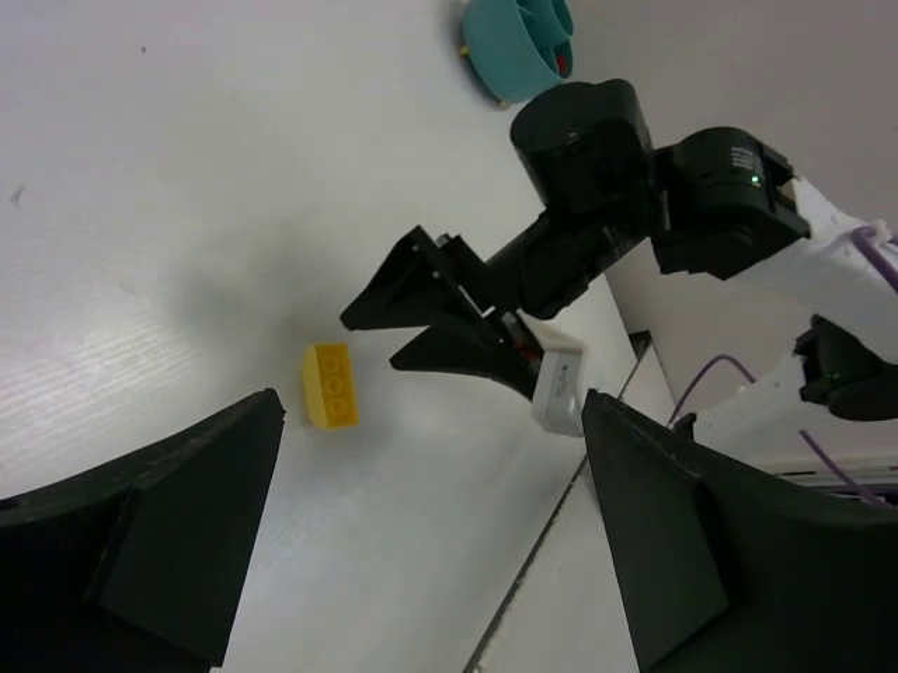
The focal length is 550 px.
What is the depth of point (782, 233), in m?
0.31
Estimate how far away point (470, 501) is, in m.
0.53
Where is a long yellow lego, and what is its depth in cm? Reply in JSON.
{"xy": [331, 407], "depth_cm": 40.0}
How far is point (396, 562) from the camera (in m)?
0.44
